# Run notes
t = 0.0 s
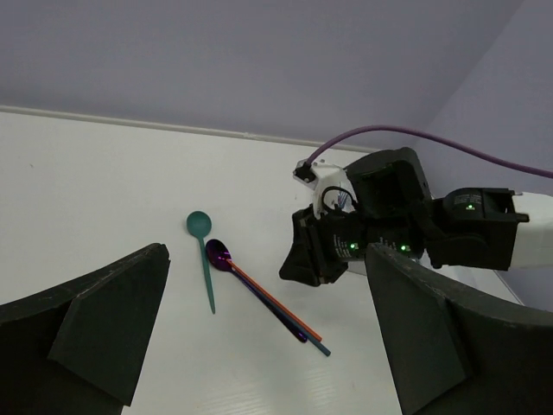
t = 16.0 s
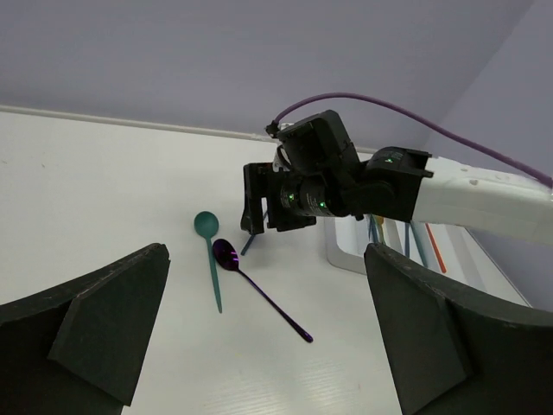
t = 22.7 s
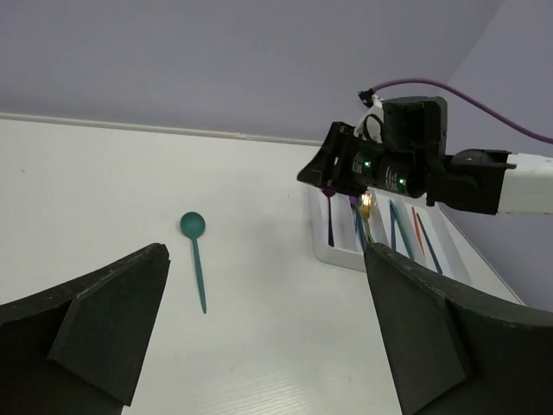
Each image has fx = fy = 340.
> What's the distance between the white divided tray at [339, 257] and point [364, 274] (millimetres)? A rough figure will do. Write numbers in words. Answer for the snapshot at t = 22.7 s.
sixty-seven millimetres
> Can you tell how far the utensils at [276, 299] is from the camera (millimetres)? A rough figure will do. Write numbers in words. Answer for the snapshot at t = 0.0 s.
five hundred thirteen millimetres
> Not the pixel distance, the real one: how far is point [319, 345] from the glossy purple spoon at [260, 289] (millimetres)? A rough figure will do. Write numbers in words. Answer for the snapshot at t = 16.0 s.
one hundred eighteen millimetres
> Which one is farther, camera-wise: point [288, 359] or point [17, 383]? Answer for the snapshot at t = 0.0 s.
point [288, 359]
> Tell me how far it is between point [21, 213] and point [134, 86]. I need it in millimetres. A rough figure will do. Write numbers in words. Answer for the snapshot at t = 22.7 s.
three hundred thirty-six millimetres
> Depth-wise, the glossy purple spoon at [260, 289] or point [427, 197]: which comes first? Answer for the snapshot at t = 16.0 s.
point [427, 197]
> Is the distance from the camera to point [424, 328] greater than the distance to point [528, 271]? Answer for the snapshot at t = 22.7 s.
no
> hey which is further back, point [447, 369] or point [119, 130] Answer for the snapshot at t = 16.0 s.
point [119, 130]
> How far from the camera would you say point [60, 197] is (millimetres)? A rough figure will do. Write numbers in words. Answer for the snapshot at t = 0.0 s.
four hundred ninety-eight millimetres
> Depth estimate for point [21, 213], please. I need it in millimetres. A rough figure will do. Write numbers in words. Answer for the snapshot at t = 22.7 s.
four hundred seventy-three millimetres
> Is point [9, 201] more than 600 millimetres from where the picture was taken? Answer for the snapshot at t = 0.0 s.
no
